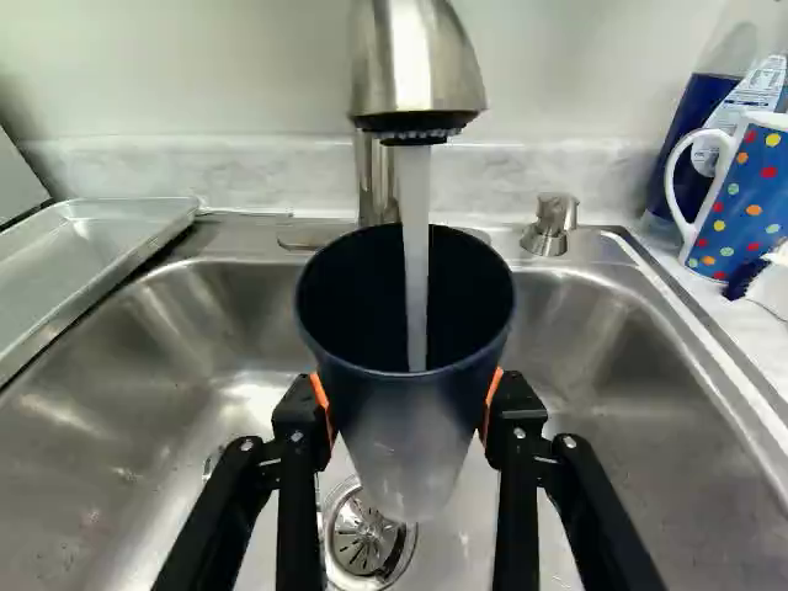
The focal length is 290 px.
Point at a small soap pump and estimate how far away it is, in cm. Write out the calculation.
Pixel: (553, 224)
Opposite edges: (536, 218), (570, 232)
Span in the image = sqrt((570 - 536)^2 + (232 - 218)^2) = 37 px
Actual span ≈ 4.0 cm
Depth = focal length * actual span / span in the image = 290 * 4.0 / 37 = 31.4 cm
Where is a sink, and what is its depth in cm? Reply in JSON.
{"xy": [137, 334], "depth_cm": 30.8}
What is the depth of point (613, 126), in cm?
36.2
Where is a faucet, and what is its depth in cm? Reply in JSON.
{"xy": [418, 74], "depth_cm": 9.0}
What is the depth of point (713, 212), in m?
0.28
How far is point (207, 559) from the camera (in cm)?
8.1
